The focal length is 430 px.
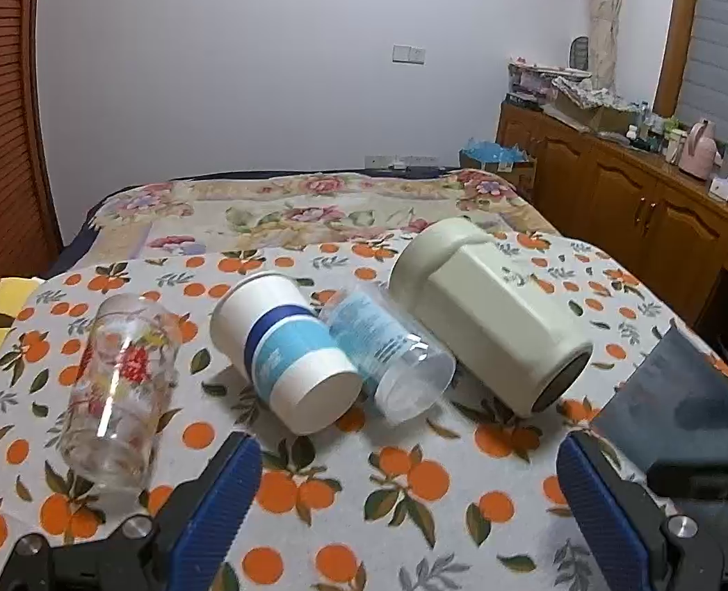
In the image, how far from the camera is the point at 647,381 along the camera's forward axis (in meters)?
0.152

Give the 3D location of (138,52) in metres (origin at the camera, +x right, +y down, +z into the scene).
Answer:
(-1.105, -1.164, 1.593)

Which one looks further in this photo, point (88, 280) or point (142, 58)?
point (142, 58)

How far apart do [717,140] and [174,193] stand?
2097mm

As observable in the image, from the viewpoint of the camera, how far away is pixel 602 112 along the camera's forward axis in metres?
1.511

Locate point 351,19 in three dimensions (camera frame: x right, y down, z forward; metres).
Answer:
(-0.099, -1.351, 1.775)

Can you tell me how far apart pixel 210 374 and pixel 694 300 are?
4.959 ft

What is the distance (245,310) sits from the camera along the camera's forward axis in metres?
0.248

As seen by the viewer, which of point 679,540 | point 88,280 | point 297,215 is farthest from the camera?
point 297,215

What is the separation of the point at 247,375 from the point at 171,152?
81.63 inches

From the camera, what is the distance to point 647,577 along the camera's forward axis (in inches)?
2.06

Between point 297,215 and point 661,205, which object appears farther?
point 661,205

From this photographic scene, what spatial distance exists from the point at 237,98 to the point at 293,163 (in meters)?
0.462

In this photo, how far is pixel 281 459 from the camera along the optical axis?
0.231 metres

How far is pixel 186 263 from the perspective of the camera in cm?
40.3

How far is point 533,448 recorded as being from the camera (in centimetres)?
24.5

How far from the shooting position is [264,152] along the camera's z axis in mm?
2074

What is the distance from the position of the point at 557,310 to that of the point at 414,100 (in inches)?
83.65

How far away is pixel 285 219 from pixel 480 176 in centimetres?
74.2

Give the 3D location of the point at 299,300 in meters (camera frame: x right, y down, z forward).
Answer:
(-0.040, 0.003, 0.265)

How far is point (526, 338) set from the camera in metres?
0.239

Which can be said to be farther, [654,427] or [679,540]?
[654,427]

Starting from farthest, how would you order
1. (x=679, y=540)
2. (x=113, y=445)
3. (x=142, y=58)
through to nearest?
(x=142, y=58), (x=113, y=445), (x=679, y=540)
